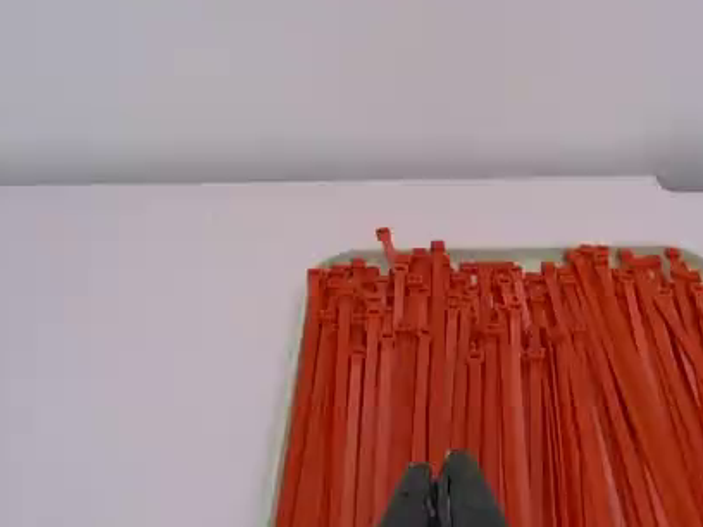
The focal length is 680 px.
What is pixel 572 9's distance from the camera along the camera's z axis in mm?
499

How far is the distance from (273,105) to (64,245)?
0.189 m

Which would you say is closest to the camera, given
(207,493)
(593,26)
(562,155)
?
(207,493)

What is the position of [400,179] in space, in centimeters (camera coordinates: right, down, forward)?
(4.4, -7.3, 58.6)

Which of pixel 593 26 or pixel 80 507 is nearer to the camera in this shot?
pixel 80 507

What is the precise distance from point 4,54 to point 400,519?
1.901 feet

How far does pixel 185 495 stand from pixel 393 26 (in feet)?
1.206

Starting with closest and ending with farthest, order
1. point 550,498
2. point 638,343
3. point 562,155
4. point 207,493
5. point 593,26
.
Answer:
point 550,498 < point 207,493 < point 638,343 < point 593,26 < point 562,155

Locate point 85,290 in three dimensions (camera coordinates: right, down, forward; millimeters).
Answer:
(-168, 17, 453)

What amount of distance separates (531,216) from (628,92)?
14.4 centimetres

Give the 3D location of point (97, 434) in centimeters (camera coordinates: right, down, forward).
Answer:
(-12.3, 8.4, 34.8)

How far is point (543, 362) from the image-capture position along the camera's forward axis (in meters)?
0.353

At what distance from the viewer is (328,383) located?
0.354 meters

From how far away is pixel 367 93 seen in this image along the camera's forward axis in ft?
1.796

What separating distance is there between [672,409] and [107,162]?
483mm

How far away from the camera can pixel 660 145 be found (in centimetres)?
55.4

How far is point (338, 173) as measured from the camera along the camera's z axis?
58.7 centimetres

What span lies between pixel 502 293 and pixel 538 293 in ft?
0.074

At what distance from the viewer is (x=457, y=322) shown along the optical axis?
383 mm

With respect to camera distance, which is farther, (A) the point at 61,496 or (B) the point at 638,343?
(B) the point at 638,343

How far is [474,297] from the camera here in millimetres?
403

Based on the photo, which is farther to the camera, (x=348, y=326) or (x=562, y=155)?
(x=562, y=155)

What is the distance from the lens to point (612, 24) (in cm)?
50.3
